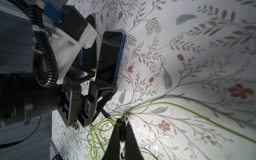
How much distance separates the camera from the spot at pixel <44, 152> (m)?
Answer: It's 0.590 meters away.
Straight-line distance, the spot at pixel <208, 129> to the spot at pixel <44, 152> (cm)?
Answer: Looks like 88.5 centimeters.
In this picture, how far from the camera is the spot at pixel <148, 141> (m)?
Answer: Approximately 0.151 meters.
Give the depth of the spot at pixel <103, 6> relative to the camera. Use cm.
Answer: About 23.1 centimeters from the camera.
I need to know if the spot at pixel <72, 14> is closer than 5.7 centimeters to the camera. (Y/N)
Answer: N.
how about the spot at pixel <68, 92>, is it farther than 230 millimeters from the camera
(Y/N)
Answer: N.
